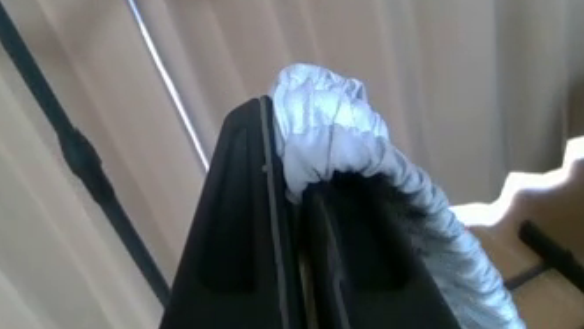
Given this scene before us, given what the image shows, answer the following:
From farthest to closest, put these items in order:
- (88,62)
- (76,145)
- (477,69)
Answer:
(477,69)
(88,62)
(76,145)

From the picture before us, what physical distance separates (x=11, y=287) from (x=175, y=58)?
1.644 feet

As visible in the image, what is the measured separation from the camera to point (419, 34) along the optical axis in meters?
1.052

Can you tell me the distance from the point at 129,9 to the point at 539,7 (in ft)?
2.595

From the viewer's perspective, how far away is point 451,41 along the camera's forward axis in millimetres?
1096

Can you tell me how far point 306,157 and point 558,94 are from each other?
1358 mm

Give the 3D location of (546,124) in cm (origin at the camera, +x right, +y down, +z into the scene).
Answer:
(56.5, -9.4, 134.3)

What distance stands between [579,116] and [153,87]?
1009mm

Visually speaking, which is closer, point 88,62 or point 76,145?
point 76,145

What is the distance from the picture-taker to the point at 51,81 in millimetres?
802

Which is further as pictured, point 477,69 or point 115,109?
point 477,69

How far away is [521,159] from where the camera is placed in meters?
1.380

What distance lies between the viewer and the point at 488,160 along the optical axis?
4.333 feet

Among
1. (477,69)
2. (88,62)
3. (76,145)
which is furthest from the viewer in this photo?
(477,69)

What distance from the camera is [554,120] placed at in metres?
1.351

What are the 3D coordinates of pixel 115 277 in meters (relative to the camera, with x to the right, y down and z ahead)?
(-0.326, 0.205, 1.030)

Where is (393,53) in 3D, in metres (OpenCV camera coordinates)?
(0.178, -0.202, 1.049)

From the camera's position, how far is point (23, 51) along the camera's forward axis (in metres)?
0.517

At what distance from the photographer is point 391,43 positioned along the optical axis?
103.2 cm

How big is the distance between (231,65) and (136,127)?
184 mm

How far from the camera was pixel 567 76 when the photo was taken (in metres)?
1.285

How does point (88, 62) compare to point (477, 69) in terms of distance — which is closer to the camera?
point (88, 62)

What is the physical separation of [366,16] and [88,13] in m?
0.461
